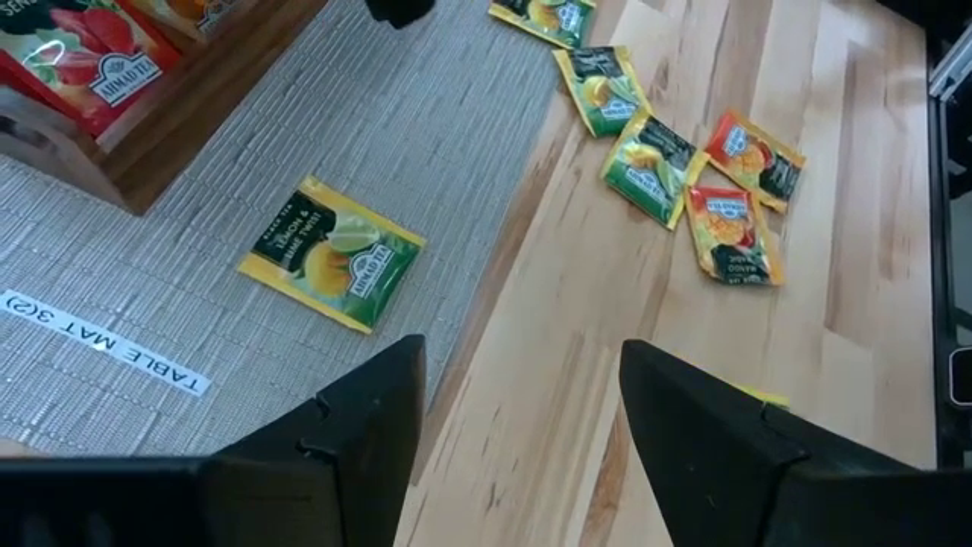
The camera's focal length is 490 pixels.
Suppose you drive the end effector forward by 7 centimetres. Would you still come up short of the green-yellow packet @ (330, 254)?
Yep.
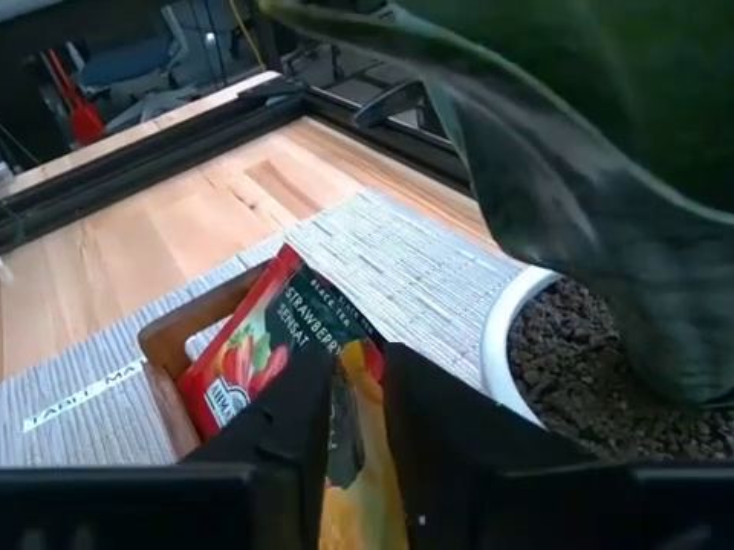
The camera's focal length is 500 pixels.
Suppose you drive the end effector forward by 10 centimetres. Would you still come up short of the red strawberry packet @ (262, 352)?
Nope.
